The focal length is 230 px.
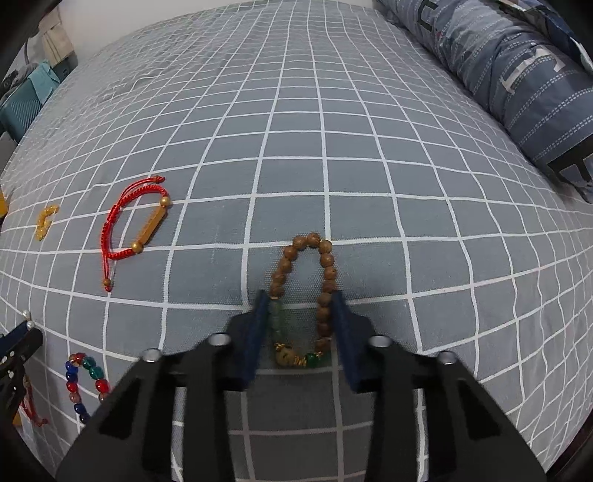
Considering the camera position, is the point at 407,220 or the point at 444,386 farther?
the point at 407,220

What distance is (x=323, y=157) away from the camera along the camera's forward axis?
0.17 metres

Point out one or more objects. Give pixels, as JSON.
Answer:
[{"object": "brown wooden bead bracelet", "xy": [305, 292]}, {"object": "striped blue duvet", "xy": [519, 66]}]

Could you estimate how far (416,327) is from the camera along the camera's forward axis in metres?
0.12

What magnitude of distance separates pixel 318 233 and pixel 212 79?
0.30 meters

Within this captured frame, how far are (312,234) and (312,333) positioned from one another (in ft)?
0.18

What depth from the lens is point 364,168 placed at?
0.549 ft

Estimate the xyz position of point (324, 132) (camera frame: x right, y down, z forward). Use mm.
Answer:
(19, -97, 188)

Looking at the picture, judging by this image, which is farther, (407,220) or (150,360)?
(407,220)

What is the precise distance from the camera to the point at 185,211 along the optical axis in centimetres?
14.3

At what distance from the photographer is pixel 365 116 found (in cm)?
20.7

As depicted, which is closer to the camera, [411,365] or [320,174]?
[411,365]

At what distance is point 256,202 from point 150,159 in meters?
0.12

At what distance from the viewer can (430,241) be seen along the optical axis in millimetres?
138

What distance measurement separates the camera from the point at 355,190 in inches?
6.18

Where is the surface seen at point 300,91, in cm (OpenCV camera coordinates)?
(-0.3, -18.0, 23.2)

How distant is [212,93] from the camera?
0.763 feet

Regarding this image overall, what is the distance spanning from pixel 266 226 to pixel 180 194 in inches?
2.90
